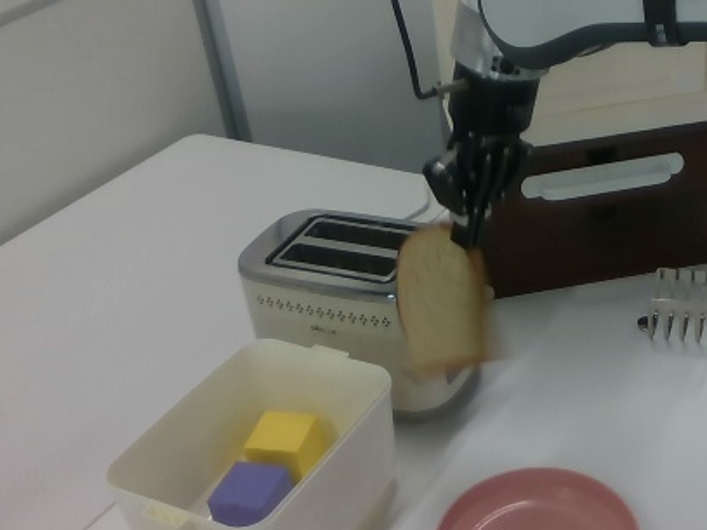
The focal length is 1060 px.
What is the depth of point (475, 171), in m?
0.938
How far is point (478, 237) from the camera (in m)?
0.997
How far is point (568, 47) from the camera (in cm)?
72.4
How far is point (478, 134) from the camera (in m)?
0.915
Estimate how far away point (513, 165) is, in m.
0.988
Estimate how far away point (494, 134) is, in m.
0.904
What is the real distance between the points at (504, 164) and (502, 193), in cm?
4.0
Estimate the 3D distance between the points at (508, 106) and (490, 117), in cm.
1.7
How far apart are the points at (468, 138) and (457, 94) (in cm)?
3.8
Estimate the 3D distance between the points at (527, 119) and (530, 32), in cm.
19.4
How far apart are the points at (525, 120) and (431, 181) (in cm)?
9.7
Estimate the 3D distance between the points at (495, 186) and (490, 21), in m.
0.247
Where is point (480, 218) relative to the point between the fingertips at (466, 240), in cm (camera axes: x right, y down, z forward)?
1.3, -2.1, -1.5
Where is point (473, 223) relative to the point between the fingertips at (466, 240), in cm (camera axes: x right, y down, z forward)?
0.7, -1.5, -2.5
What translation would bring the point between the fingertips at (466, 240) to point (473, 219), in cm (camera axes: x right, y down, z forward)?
0.7, -1.8, -2.8
